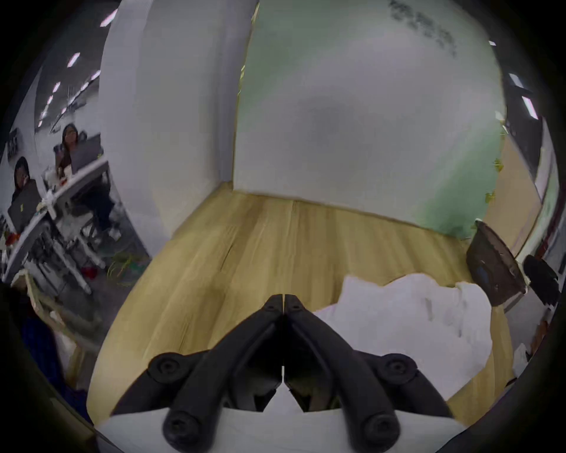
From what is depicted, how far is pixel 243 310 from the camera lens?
227 mm

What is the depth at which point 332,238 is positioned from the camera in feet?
1.193

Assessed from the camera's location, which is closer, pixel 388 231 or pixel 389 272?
pixel 389 272

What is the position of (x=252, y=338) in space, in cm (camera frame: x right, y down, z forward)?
(-1.4, 4.9, 6.3)

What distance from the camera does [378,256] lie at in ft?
1.111

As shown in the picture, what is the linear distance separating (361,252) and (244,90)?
0.496 metres

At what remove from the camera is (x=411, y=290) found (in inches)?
10.56

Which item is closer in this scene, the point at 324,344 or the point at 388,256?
the point at 324,344

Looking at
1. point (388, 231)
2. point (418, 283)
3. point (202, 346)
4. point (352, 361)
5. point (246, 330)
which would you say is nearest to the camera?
point (352, 361)

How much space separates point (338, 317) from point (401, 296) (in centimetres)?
14.9

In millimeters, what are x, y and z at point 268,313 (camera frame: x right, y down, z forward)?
(-8, 47, 82)

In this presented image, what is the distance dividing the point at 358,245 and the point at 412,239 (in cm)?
22.9

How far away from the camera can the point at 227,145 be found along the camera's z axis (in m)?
0.414

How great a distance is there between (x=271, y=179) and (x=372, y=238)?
335mm

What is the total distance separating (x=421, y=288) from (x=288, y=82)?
60.8 cm

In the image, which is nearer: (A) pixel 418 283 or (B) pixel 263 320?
(B) pixel 263 320

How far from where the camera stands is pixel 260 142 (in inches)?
16.96

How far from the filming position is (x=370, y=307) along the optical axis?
0.239 m

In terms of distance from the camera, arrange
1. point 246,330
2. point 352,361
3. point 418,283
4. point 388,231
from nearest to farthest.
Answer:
point 352,361 → point 246,330 → point 418,283 → point 388,231

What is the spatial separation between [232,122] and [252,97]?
8.9 centimetres

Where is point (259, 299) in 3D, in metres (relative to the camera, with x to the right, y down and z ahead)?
(-0.037, 0.112, 0.244)

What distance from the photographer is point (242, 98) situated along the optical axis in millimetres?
346

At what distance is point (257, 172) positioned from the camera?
48.1 centimetres
